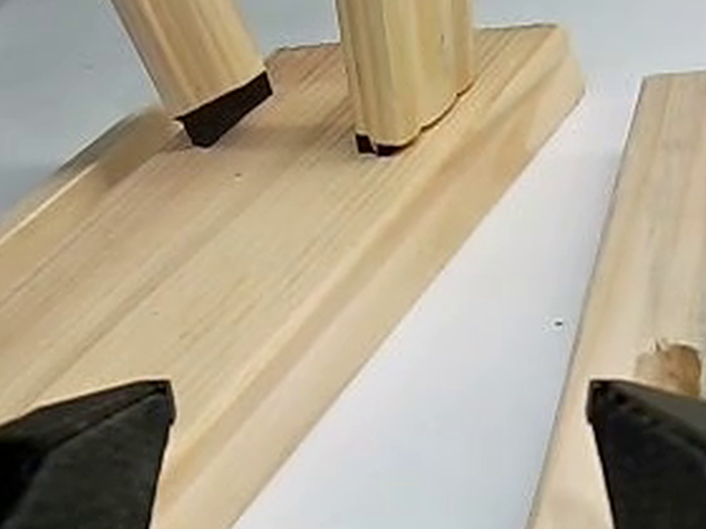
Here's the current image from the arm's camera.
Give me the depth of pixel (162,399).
9.8 cm.
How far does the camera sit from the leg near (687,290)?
13.4 cm.
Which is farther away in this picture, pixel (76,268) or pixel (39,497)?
Pixel (76,268).
